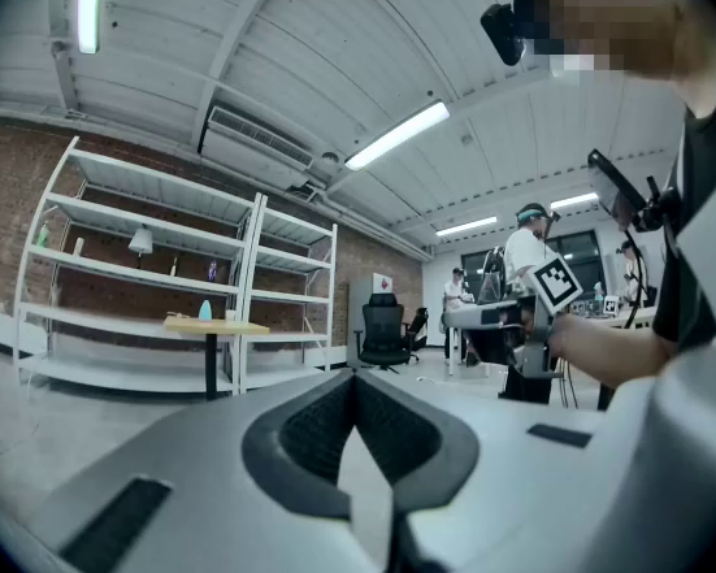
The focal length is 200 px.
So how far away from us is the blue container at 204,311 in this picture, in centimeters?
109 cm
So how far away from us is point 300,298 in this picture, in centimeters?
202 cm
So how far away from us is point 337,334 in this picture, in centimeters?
315 cm
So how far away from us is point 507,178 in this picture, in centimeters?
242 cm
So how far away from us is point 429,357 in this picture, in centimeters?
369 cm
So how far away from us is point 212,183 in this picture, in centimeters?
192 cm
